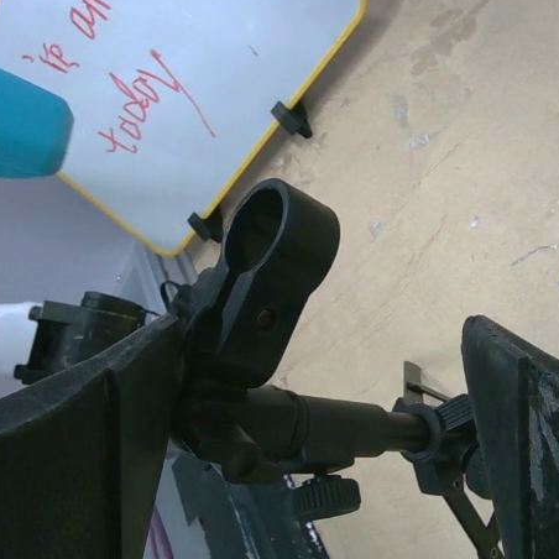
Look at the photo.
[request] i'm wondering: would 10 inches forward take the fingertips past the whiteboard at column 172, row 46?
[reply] no
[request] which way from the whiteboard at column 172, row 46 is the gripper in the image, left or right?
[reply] right
